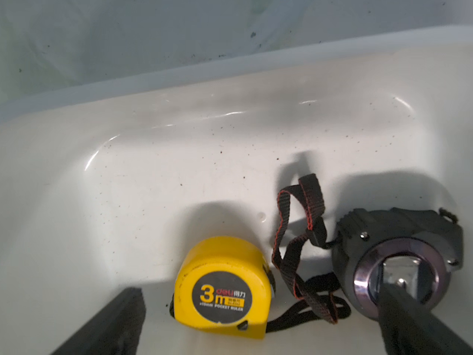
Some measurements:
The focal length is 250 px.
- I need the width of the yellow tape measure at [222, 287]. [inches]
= 2.1
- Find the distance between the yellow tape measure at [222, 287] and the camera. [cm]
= 14.2
